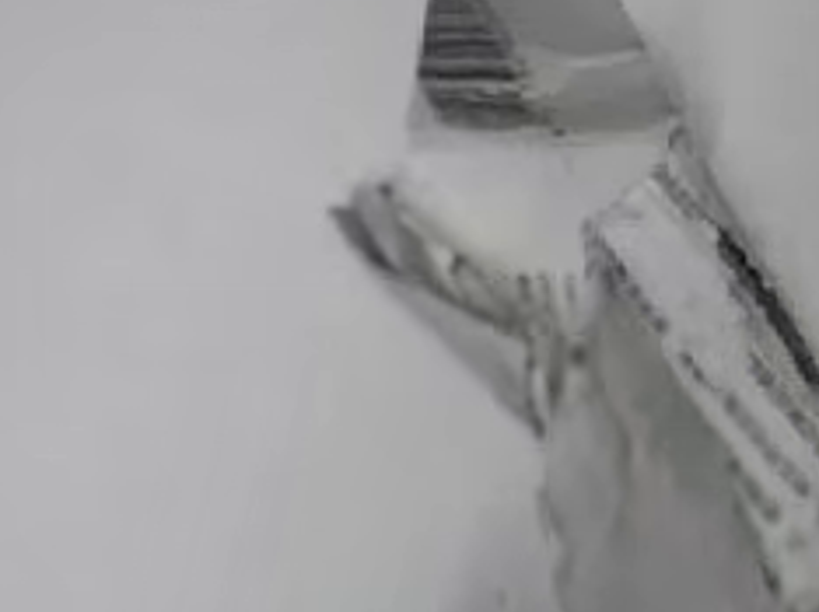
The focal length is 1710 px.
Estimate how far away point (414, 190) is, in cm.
17.4
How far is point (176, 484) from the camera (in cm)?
17.3
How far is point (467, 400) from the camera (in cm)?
17.4
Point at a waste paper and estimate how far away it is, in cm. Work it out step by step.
Location: (621, 421)
Edges: (487, 389), (759, 250)
Size in pixels = sqrt((759 - 487)^2 + (389 - 250)^2) = 305 px
Real size ≈ 3.1 cm
Distance = focal length * real size / size in pixels = 1710 * 3.1 / 305 = 17.4 cm
